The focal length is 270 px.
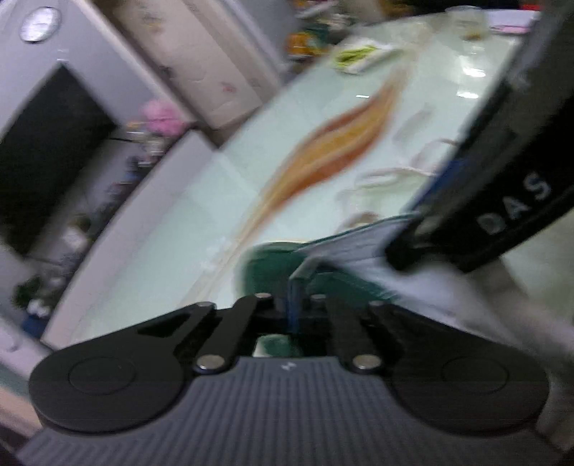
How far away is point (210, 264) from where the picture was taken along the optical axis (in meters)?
0.362

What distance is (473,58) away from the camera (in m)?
0.315

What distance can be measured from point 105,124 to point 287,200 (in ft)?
5.635

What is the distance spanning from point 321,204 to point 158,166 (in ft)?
4.892

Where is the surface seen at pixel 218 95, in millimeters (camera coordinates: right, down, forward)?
(-720, -1342, 2495)

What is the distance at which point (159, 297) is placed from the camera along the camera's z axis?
1.269ft

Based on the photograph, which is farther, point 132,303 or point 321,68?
point 321,68

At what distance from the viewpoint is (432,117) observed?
0.289 meters

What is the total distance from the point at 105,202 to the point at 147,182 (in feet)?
1.634

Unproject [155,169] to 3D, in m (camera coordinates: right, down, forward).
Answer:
(-0.818, -0.338, 1.490)

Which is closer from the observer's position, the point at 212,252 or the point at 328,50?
the point at 212,252

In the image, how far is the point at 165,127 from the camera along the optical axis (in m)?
1.604

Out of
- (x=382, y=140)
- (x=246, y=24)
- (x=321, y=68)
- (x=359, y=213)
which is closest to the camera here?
(x=359, y=213)

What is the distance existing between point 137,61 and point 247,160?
172.8 cm

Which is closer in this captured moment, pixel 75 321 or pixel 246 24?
pixel 75 321

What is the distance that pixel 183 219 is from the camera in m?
0.526

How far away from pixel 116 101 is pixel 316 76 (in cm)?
158.6

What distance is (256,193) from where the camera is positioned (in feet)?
1.355

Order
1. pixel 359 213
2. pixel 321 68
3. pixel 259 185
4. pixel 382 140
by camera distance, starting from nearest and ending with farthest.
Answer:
pixel 359 213 → pixel 382 140 → pixel 259 185 → pixel 321 68

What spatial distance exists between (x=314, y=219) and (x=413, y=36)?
60.6cm

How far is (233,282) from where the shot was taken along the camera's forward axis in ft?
1.015

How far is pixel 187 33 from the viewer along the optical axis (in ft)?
6.415

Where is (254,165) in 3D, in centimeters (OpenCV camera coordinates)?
(-6.1, -10.8, 48.4)
